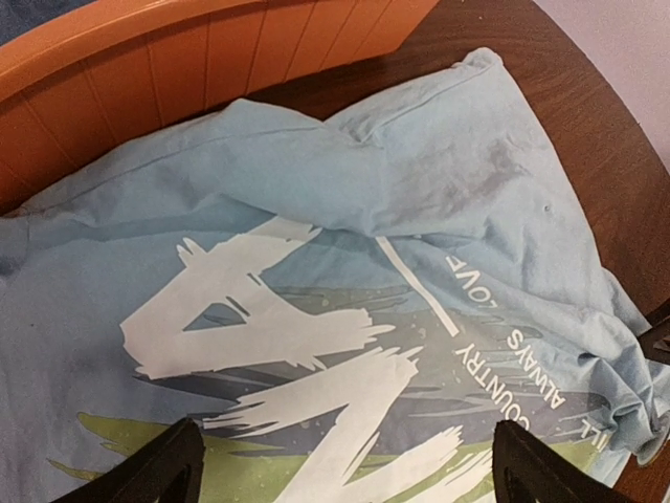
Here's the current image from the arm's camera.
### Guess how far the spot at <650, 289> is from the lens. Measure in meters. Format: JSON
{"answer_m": 0.263}

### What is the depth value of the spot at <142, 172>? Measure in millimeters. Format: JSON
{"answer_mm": 126}

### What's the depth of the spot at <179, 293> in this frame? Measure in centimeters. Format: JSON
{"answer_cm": 15.1}

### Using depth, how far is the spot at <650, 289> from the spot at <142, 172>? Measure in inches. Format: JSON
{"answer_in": 16.6}

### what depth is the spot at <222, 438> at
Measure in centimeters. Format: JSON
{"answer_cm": 13.7}

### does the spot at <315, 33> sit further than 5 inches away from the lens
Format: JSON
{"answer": true}

